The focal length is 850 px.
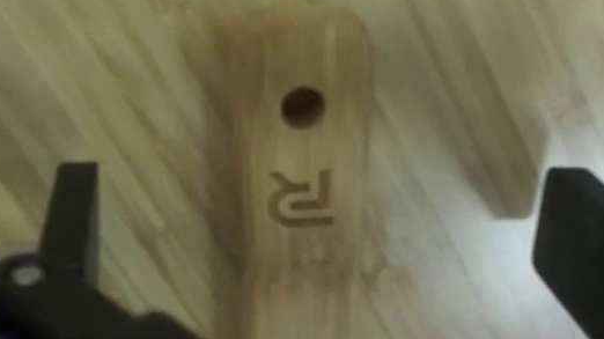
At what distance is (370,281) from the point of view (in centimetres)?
18.5

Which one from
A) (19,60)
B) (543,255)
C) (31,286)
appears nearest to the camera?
(31,286)

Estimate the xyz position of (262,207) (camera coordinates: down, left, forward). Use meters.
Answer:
(0.007, 0.008, 0.161)

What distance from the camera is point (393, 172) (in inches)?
6.87

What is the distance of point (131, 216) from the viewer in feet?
0.557

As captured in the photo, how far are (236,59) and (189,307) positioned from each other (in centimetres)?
5.8

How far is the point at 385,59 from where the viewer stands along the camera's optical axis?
163 millimetres

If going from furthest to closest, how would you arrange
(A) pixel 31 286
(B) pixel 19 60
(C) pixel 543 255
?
1. (C) pixel 543 255
2. (B) pixel 19 60
3. (A) pixel 31 286

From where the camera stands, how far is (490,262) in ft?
0.615

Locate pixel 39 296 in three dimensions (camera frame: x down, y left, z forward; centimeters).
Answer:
(1.7, 3.4, 10.8)

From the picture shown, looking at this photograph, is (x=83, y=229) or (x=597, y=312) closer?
(x=83, y=229)

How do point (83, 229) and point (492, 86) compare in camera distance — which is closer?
point (83, 229)

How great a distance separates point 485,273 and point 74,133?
91 millimetres

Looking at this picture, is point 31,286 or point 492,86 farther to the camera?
point 492,86

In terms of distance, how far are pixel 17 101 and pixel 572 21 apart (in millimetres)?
105

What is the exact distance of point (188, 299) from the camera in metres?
0.180

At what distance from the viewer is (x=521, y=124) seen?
0.174 metres

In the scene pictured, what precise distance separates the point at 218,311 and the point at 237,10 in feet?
0.217

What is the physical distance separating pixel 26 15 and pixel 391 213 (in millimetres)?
83

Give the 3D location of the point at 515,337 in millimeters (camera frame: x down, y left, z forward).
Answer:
(36, -45, 197)

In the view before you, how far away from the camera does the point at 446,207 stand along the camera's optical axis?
180 mm

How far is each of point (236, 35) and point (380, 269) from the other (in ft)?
0.199

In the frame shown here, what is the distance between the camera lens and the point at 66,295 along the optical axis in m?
0.109
